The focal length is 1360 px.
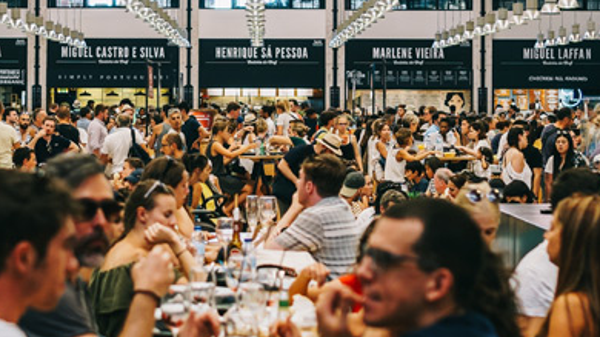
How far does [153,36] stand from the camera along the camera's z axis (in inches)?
1543

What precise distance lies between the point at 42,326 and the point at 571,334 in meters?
1.46

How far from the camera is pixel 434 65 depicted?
39093mm

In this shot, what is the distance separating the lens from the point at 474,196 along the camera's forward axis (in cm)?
750

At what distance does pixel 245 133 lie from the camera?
57.6 ft

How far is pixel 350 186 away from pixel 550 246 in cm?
476

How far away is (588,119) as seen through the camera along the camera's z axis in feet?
43.5

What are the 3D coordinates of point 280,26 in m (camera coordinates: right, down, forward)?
(-0.56, -4.11, 39.41)

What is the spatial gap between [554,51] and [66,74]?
14.0 m

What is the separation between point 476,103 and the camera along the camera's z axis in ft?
128

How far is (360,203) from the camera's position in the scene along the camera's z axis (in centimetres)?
1021

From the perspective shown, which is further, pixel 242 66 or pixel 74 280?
pixel 242 66

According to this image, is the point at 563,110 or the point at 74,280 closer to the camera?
the point at 74,280

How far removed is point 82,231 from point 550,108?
3835 centimetres

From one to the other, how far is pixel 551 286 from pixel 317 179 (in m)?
2.35

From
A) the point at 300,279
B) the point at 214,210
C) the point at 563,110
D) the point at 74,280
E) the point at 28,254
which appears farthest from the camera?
the point at 563,110

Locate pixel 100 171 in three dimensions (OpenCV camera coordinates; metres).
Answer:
(-0.52, 0.01, 3.52)

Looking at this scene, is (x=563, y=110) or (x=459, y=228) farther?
(x=563, y=110)

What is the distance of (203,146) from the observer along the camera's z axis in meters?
16.2

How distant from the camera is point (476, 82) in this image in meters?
38.8

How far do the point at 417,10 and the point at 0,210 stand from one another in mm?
37748

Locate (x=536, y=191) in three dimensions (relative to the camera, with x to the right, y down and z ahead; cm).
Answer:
(259, 25, 1506)

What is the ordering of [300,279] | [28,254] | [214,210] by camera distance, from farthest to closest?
[214,210] → [300,279] → [28,254]
